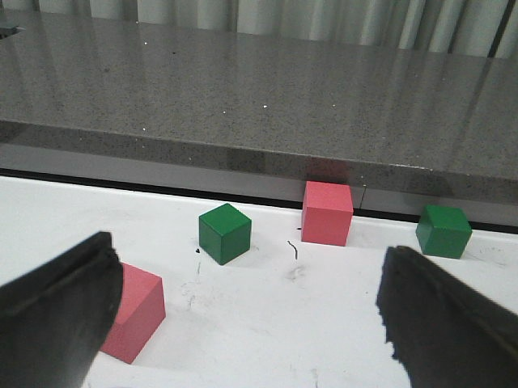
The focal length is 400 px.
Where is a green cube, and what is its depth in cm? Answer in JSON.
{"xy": [225, 228], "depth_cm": 47.6}
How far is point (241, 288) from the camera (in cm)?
46.4
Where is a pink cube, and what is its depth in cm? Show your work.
Pixel: (328, 201)
Endpoints: (324, 244), (330, 183)
Size in pixels = √((330 − 324)² + (244 − 183)²) = 61 px
True size ≈ 8.2 cm
Distance from the camera = focal length × true size / size in pixels = 400 × 8.2 / 61 = 53.8 cm
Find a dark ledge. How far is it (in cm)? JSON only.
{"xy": [405, 123], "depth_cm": 65.4}
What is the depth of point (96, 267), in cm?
8.8
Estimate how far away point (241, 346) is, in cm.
40.2
